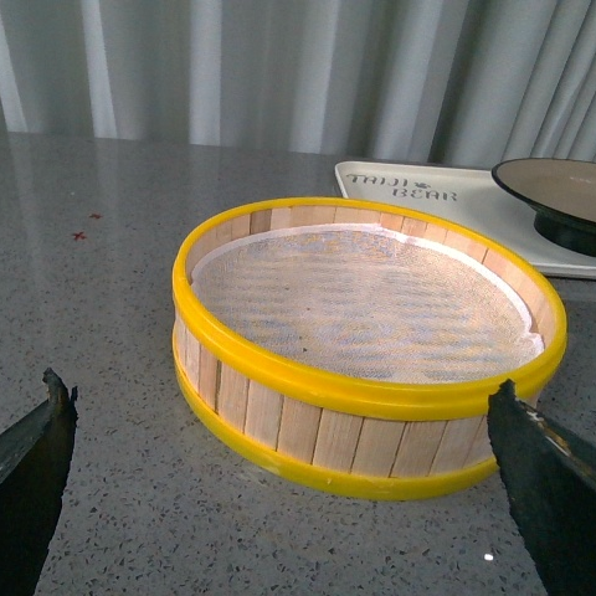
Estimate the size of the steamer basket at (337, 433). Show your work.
Physical size ≈ 17.5 cm
Edge pixels: (175, 302), (537, 393)
Size in pixels = √((537 - 175)² + (393 - 302)²) = 373 px
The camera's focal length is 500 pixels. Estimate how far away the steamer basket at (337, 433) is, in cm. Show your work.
Depth = focal length × physical size / size in pixels = 500 × 17.5 / 373 = 23.5 cm
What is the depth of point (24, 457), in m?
0.077
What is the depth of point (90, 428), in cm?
26.2
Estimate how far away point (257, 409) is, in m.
0.229
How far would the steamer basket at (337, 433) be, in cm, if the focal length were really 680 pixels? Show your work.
Depth = focal length × physical size / size in pixels = 680 × 17.5 / 373 = 31.9 cm
